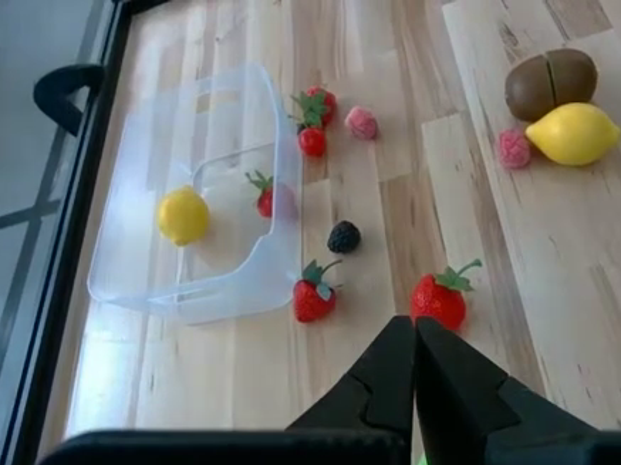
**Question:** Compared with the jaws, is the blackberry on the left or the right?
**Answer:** left

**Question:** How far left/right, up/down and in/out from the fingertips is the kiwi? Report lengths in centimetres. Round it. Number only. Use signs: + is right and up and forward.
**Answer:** (11, 6, 26)

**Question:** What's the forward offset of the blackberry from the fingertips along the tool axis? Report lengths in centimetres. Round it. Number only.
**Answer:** 24

